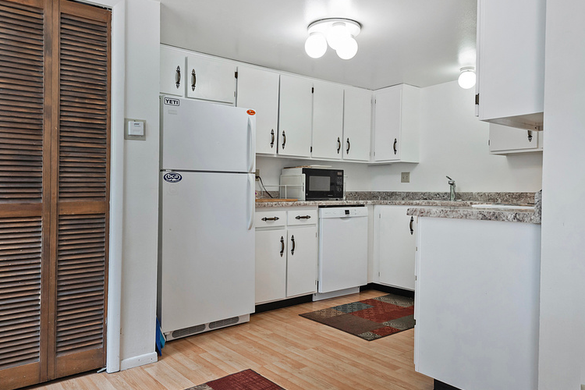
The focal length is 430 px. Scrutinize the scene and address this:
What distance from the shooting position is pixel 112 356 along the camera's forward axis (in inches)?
96.9

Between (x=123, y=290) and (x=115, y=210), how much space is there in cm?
47

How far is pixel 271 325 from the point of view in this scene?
3.33 m

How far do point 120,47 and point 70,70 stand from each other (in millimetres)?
312

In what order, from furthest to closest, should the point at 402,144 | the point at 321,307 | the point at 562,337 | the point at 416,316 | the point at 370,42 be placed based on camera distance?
the point at 402,144
the point at 321,307
the point at 370,42
the point at 416,316
the point at 562,337

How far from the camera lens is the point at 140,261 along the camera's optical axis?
8.44ft

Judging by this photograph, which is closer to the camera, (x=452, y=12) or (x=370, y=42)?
(x=452, y=12)

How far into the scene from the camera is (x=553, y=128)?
1.70 m

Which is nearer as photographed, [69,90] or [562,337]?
[562,337]

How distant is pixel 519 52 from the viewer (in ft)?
6.20

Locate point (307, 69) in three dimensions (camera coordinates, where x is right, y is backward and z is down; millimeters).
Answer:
(144, -4016, -1183)

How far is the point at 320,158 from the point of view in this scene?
4.35m

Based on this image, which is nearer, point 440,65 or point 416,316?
point 416,316

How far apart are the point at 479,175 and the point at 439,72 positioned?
42.3 inches

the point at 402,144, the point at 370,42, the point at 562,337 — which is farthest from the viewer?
the point at 402,144

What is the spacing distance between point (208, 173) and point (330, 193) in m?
1.59

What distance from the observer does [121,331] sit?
2501 millimetres

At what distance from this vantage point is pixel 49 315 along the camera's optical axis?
7.51 feet

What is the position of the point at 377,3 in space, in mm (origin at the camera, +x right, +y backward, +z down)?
(518, -2581, -1161)

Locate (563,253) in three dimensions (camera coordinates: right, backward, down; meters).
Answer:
(1.05, -1.66, 0.23)

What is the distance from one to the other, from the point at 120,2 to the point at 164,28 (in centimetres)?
58

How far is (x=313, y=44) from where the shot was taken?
2.89 metres

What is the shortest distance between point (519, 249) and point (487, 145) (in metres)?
2.57
